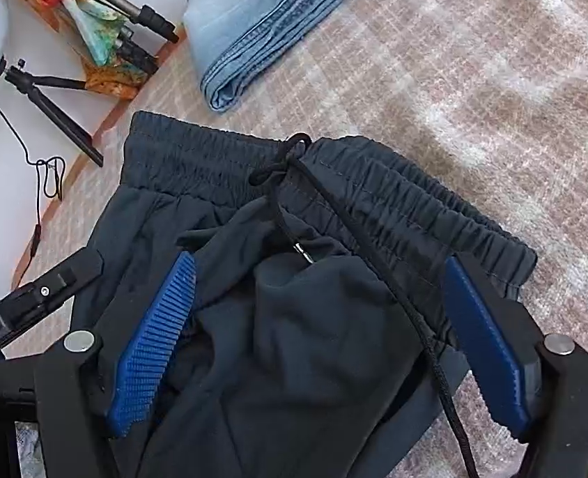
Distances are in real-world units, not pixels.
1. Distance of the point at (317,113) relative to the point at (55,217)? Reply in plain English.
About 56.2 centimetres, straight-line.
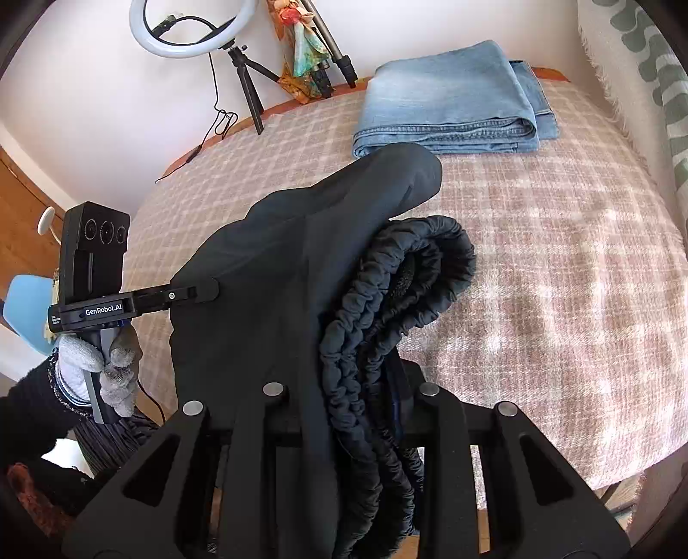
2. Distance of the point at (166,99) relative to the point at (573,308)? Reply in plain English.
About 91.1 centimetres, straight-line.
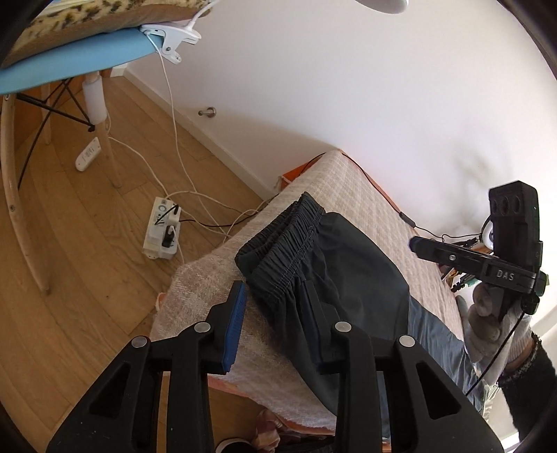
3. Distance of the point at (285,91) relative to the point at (271,195)? Reply in plain English.
About 38.6 centimetres, straight-line.
